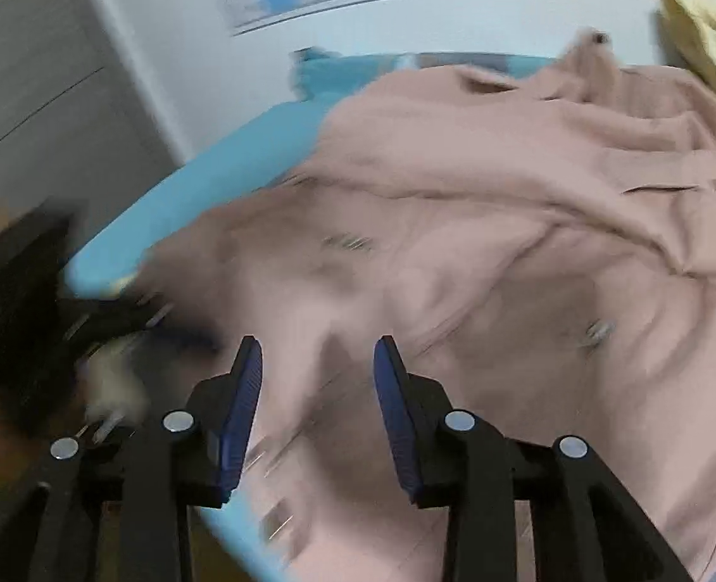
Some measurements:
Input: Could you estimate how far the point at (451, 107) is from the camera in centimetres? Answer in a sentence.
Output: Its depth is about 31.1 cm.
Input: For this image, determine the depth of the point at (313, 546). In centimetres, please. Answer in a sentence.
Output: It's roughly 14.3 cm from the lens.
Input: how far the point at (2, 115) from the point at (397, 280)
In centimetres, please. Answer in a sentence.
Output: It comes to 155.2 cm.
Input: Range to the point at (177, 449) in centimetres? Tell me briefly.
Output: Close to 6.9 cm.
Input: Range to the point at (273, 216) in centimetres? Tell me briefly.
Output: Maybe 31.4 cm.
Input: please estimate depth for the point at (2, 115)
In centimetres, please. Answer in a sentence.
Output: The depth is 85.6 cm.
Input: What is the true 3D distance from the point at (273, 216) to the point at (451, 107) in centimetres? Tell me briefly.
Output: Close to 18.4 cm.
Input: Can you measure the point at (546, 159) to the point at (313, 546) in centimetres? Tell me briefly.
Output: Close to 27.8 cm.
